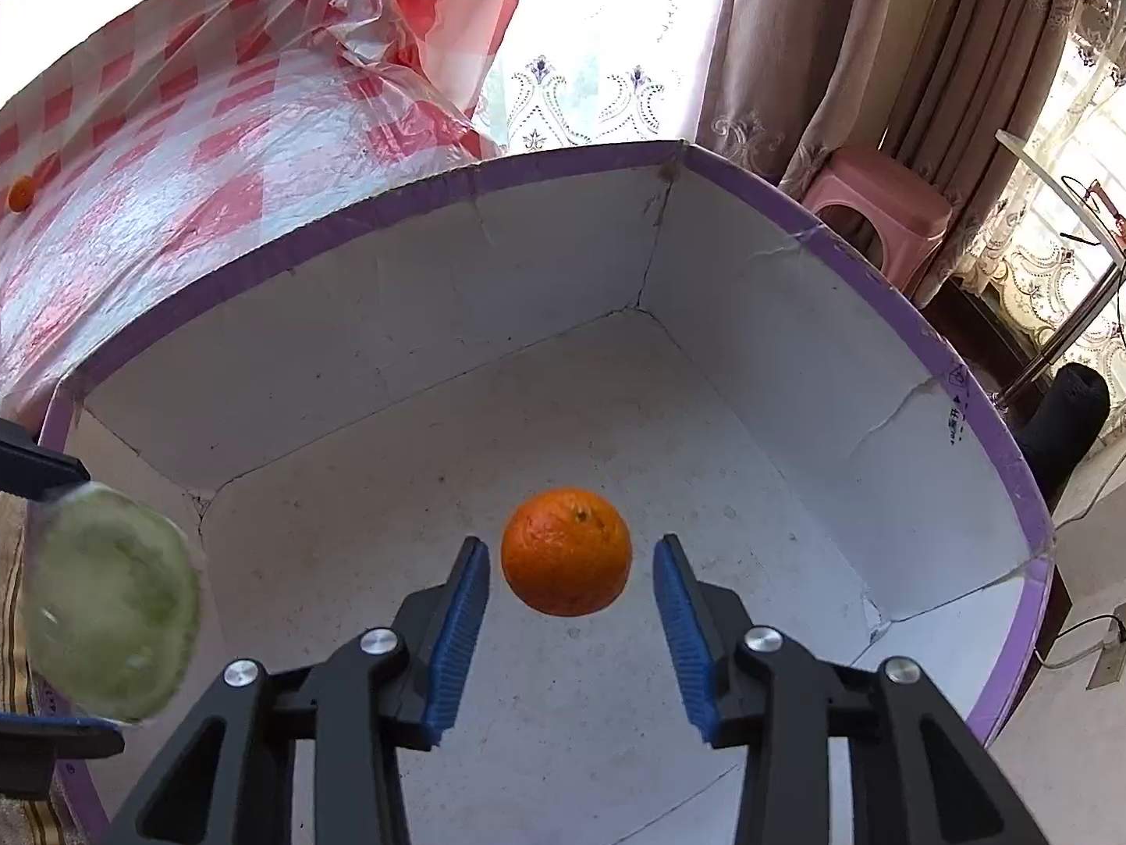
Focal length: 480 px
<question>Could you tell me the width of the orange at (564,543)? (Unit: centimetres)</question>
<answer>3.2 cm</answer>
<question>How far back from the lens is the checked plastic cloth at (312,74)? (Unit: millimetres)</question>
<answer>262 mm</answer>
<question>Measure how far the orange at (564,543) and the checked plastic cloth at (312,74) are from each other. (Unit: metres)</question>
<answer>0.403 m</answer>
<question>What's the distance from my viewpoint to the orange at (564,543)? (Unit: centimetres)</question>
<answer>11.1 cm</answer>
